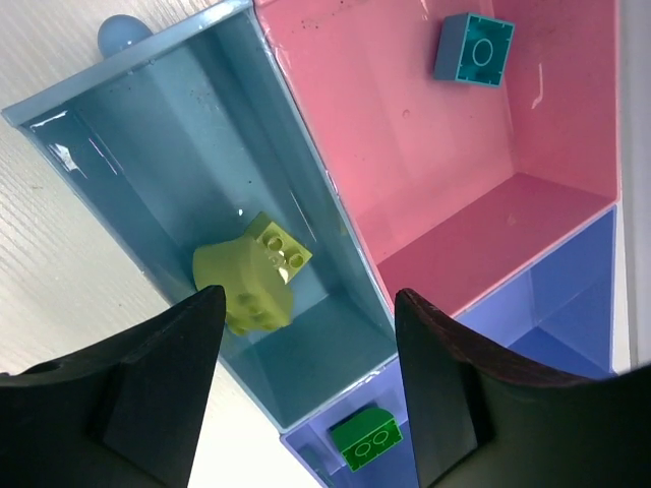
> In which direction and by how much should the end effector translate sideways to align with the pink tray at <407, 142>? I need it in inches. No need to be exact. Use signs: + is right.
2
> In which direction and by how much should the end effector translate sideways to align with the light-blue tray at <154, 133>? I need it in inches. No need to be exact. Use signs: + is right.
-3
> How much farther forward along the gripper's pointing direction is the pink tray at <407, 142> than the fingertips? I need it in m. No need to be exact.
0.12
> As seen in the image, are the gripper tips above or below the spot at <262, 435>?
above
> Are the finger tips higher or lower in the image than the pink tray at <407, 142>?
lower
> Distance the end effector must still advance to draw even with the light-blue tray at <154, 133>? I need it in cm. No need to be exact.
7
